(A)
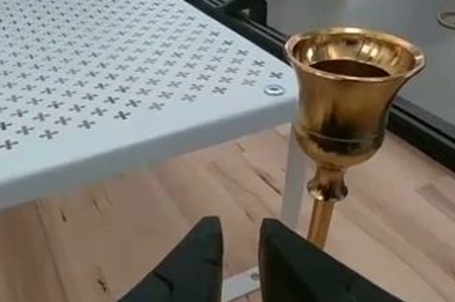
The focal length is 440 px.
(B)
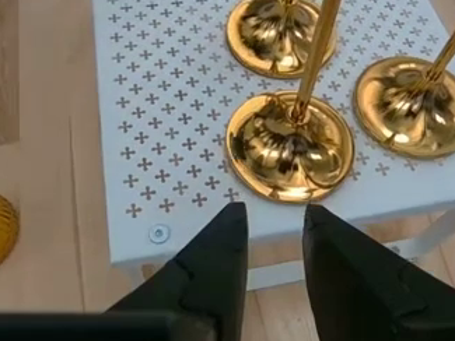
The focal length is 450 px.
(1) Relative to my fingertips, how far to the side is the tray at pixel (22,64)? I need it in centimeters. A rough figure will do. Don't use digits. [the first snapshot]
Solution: ten centimetres left
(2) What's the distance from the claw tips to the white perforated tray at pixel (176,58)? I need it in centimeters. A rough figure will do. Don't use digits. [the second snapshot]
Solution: seventeen centimetres
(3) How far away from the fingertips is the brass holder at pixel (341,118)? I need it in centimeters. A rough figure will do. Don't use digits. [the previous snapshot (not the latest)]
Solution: four centimetres
